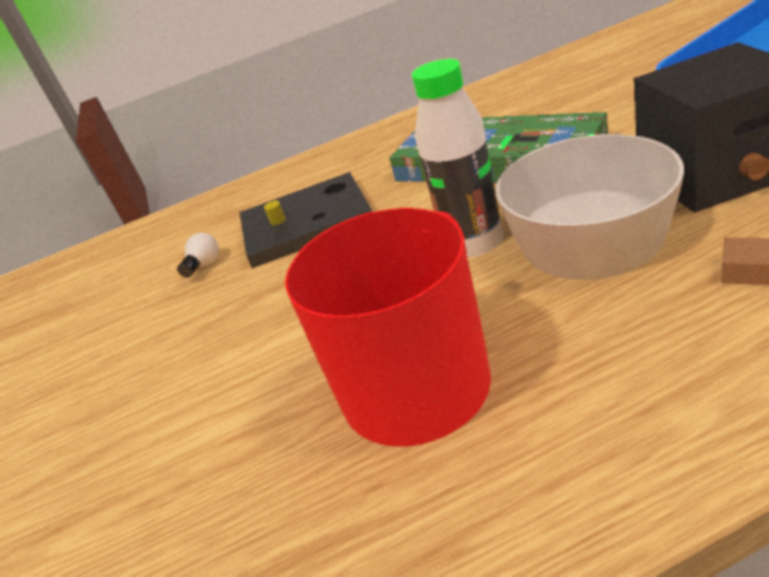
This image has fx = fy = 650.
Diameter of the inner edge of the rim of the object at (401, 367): 3.4 inches
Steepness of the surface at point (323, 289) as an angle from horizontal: 89 deg
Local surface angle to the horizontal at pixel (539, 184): 77 deg
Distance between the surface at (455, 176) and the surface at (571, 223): 3.4 inches
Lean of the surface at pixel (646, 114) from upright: 0 deg
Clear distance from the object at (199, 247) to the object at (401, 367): 7.5 inches
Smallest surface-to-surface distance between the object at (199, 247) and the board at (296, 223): 0.8 inches
